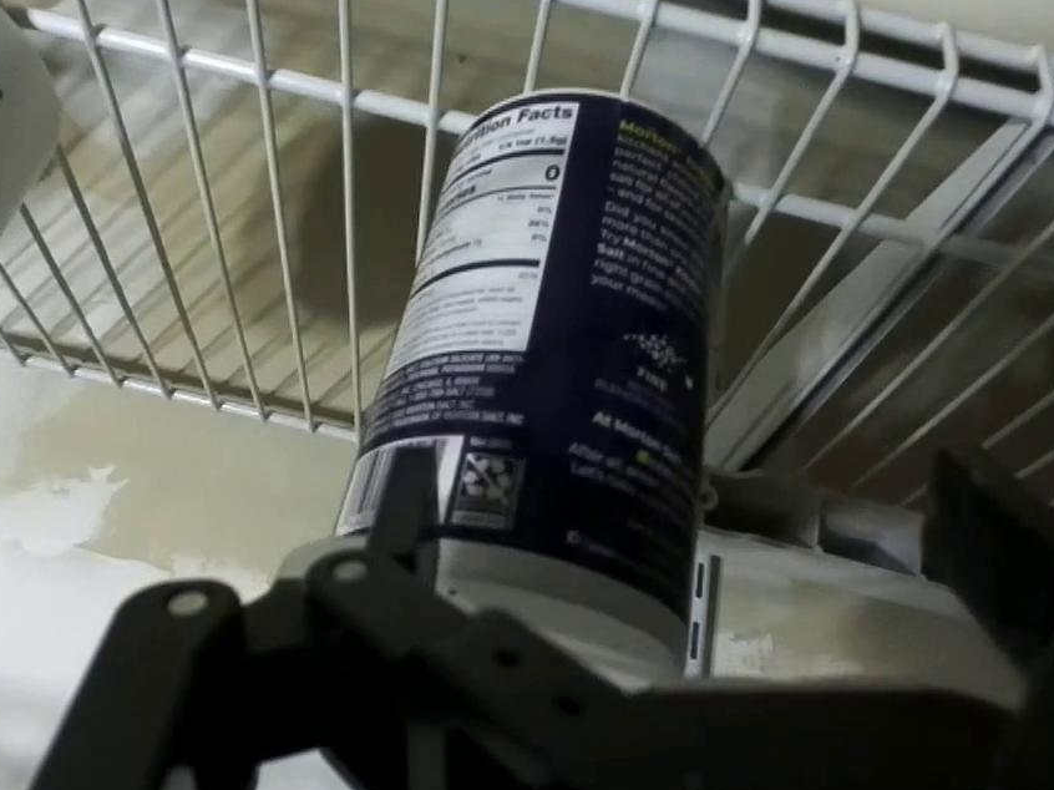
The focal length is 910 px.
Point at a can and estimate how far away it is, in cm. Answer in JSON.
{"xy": [545, 380], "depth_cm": 19.8}
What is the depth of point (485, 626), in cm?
9.6
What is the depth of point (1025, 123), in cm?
23.1
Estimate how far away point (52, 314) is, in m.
0.425
